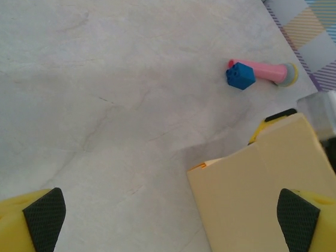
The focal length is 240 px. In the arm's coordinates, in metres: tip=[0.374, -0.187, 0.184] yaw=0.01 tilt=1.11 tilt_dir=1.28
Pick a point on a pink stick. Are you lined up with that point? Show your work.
Pink stick: at (262, 73)
Where the gripper would land if lowered straight down: (78, 236)
Error right in the image ≈ 0.293 m
Error up in the image ≈ 0.300 m
Image right, in the arm's axes = (cos(yaw), sin(yaw)) = (cos(0.01), sin(0.01)) = (1.000, 0.010)
Image up, in the arm's axes = (-sin(yaw), cos(yaw)) = (-0.010, 1.000)
Move = error right × image right + error up × image up = 0.293 × (1.000, 0.010) + 0.300 × (-0.010, 1.000) = (0.290, 0.303) m
Goal = tip + move = (0.374, -0.187) + (0.290, 0.303) = (0.664, 0.116) m
Distance to move = √(0.290² + 0.303²) = 0.419 m
Lined up (within 0.02 m)? 0.419 ≥ 0.02, so no
